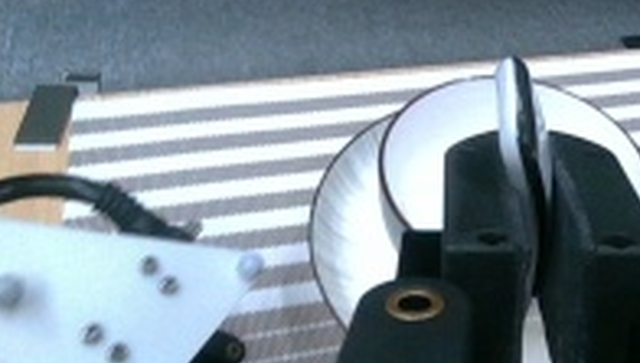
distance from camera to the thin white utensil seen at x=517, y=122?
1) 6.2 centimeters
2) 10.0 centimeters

2

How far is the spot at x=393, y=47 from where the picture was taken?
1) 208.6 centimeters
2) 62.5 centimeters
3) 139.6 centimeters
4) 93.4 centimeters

3

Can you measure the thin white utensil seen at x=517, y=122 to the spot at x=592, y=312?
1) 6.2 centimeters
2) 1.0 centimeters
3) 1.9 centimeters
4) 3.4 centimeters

4

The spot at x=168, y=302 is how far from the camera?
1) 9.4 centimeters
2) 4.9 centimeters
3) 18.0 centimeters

3

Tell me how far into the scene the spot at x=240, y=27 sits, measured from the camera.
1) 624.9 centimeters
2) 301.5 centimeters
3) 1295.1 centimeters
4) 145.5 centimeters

4

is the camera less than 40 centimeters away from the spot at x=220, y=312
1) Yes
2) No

1

